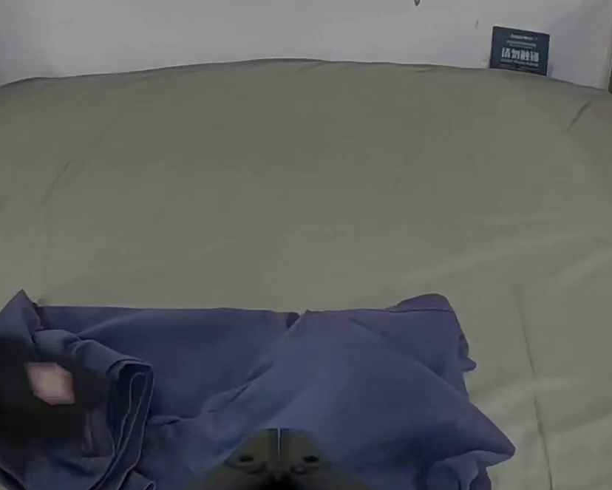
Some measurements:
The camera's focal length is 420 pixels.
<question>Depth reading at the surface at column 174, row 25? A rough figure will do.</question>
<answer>roughly 113 cm</answer>
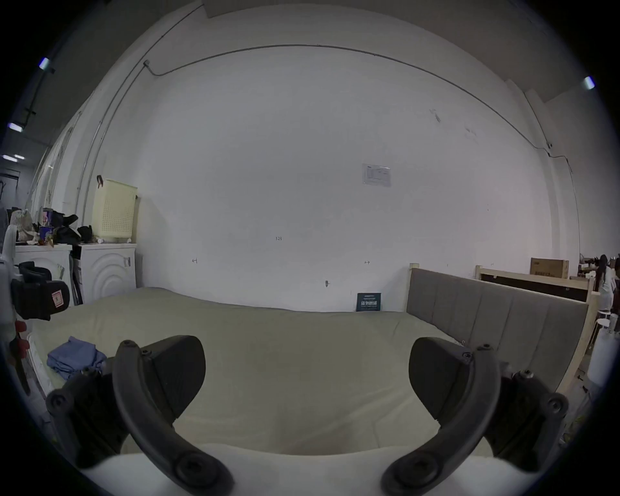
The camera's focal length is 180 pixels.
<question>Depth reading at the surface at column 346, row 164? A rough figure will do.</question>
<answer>roughly 121 cm</answer>
